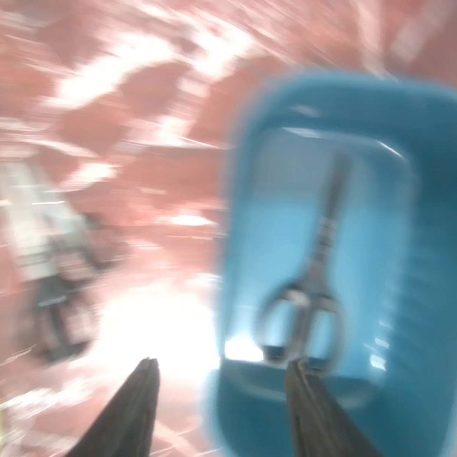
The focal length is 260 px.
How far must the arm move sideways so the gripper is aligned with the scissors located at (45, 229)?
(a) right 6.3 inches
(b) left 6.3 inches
b
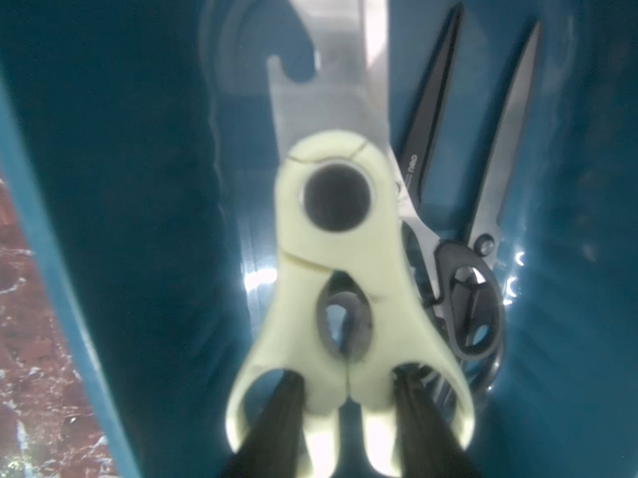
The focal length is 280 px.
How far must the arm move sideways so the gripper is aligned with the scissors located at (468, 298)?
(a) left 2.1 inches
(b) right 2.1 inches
b
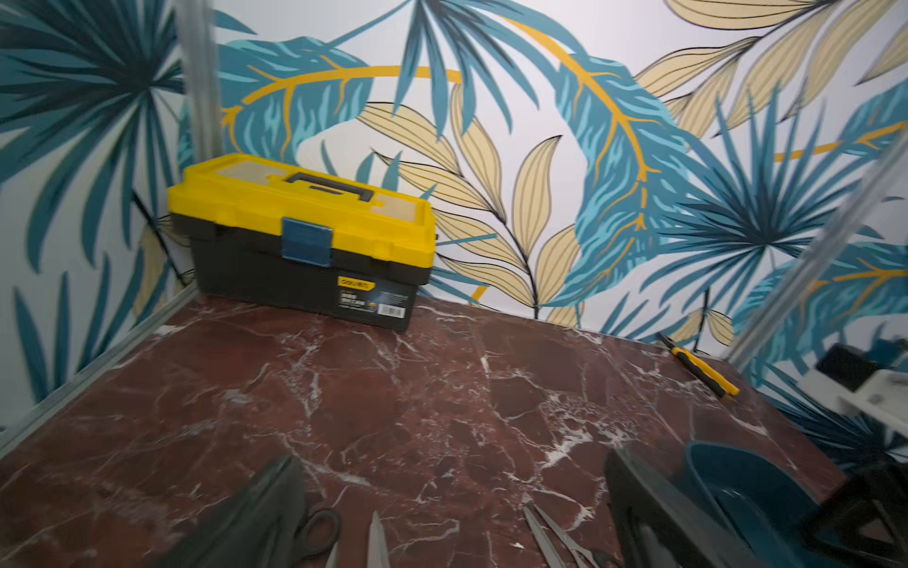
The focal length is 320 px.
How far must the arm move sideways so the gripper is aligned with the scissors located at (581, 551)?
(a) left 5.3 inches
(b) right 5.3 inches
b
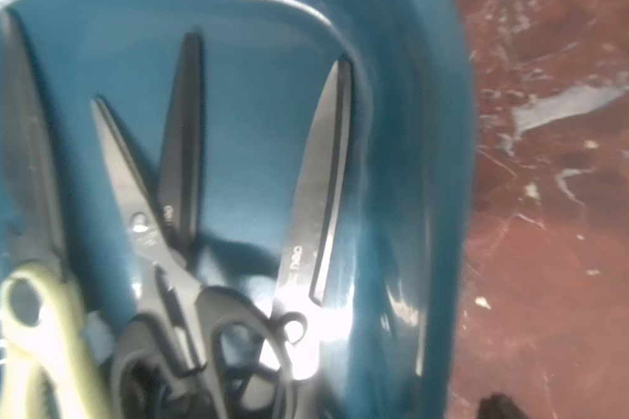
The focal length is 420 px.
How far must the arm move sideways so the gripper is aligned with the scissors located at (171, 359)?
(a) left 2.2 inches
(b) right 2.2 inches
a
